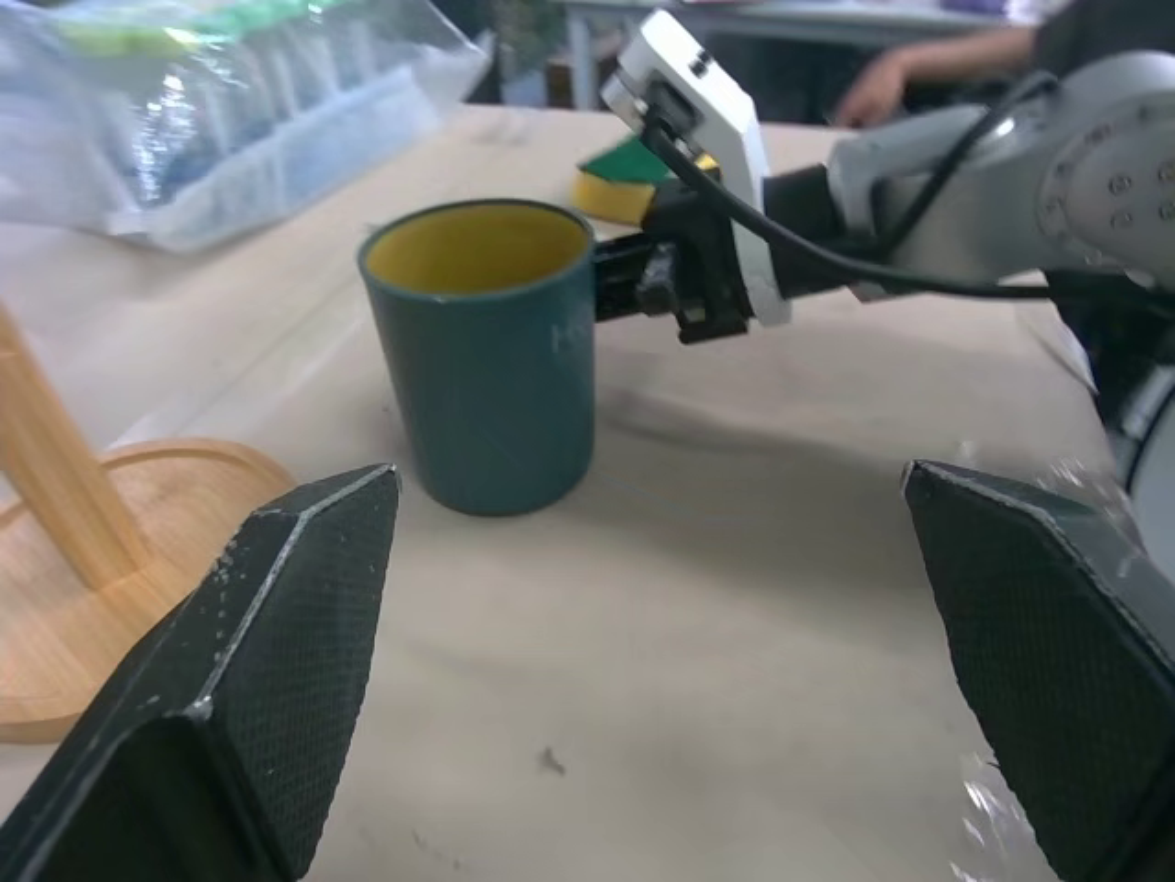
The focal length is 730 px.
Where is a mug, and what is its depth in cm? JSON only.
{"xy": [481, 351], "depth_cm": 22.6}
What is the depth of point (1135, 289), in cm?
22.9
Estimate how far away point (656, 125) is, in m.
0.23
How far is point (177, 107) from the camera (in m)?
0.40
